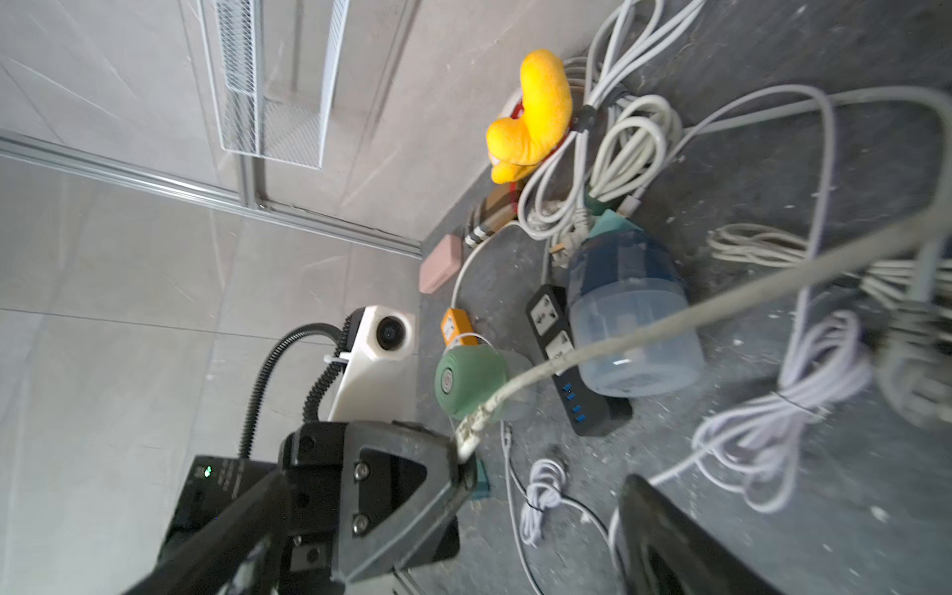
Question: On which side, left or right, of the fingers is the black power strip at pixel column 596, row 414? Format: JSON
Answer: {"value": "right"}

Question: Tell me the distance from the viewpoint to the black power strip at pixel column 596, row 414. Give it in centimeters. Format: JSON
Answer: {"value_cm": 31}

